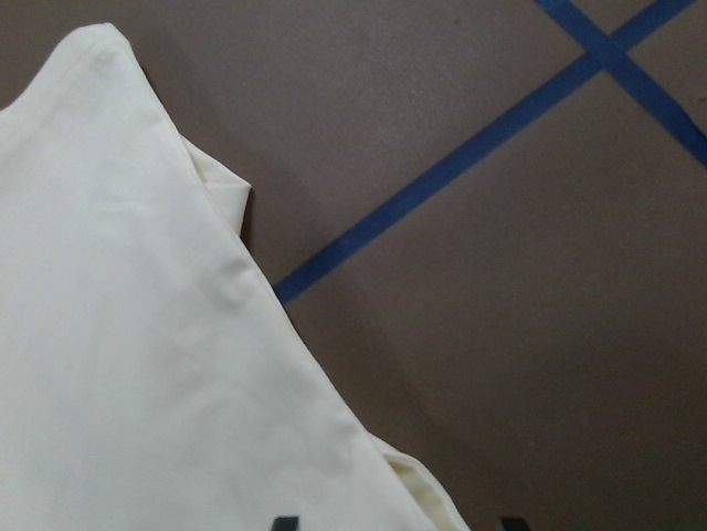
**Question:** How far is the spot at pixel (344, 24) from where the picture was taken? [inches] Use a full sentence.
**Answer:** Along the camera's viewing axis, the spot at pixel (344, 24) is 9.2 inches out.

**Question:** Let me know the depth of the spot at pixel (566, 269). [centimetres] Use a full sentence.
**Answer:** Measured from the camera, the spot at pixel (566, 269) is 18.8 centimetres away.

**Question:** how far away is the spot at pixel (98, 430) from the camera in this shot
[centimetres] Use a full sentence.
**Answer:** The z-distance from the camera to the spot at pixel (98, 430) is 21.0 centimetres.

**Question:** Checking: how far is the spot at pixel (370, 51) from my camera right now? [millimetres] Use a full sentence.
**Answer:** The range from the camera to the spot at pixel (370, 51) is 227 millimetres.

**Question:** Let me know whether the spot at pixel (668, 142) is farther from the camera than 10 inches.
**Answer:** No

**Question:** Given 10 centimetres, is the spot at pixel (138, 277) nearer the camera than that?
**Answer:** No

